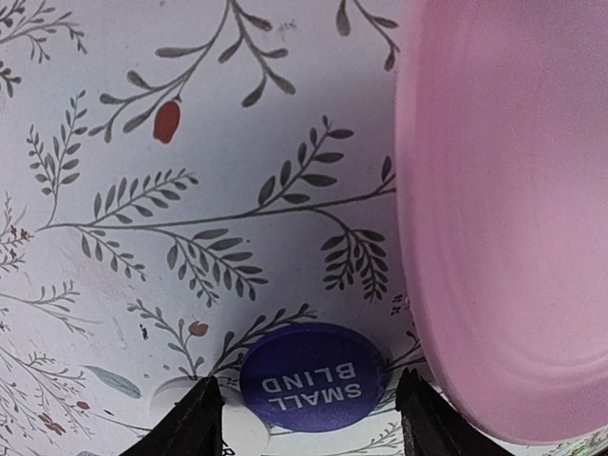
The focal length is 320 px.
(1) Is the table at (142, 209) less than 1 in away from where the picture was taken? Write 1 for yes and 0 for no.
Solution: 0
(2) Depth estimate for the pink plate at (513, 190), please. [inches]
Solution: 2.9 in
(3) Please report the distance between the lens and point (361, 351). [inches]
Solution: 3.5 in
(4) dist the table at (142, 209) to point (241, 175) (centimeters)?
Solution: 3.0 cm
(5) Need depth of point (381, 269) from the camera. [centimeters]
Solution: 8.5 cm
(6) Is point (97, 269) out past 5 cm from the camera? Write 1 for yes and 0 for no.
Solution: 1
